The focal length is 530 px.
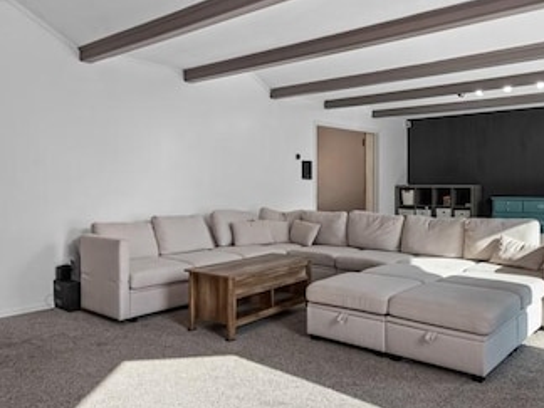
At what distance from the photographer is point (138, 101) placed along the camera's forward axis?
5780mm

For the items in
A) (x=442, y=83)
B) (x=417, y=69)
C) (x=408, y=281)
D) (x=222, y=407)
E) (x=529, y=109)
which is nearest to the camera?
(x=222, y=407)

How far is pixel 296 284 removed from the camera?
5.09 meters

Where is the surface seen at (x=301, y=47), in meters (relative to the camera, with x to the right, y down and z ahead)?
(0.29, -1.53, 5.11)

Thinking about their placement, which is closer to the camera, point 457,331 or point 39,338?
point 457,331

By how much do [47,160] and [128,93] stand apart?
1.16 metres

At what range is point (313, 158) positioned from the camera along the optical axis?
820 centimetres

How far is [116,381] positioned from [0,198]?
239cm

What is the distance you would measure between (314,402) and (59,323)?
263 cm

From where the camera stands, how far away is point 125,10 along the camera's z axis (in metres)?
4.31

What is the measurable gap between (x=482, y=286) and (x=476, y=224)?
1402 mm

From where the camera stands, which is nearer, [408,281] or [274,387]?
[274,387]

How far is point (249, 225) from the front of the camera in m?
6.27

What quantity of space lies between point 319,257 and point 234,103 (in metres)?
2.53

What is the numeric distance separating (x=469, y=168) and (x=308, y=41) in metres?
5.57

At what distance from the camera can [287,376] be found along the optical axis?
10.6 feet

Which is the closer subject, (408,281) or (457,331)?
(457,331)

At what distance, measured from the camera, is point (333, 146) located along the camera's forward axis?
959 cm

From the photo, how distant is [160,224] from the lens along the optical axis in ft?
18.2

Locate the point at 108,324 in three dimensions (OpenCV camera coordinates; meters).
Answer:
(-1.36, 1.01, 4.48)

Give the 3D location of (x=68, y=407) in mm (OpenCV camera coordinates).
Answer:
(-1076, 1075, 2862)

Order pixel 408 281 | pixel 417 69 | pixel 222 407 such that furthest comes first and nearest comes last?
pixel 417 69 → pixel 408 281 → pixel 222 407

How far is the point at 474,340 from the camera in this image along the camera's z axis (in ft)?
10.1
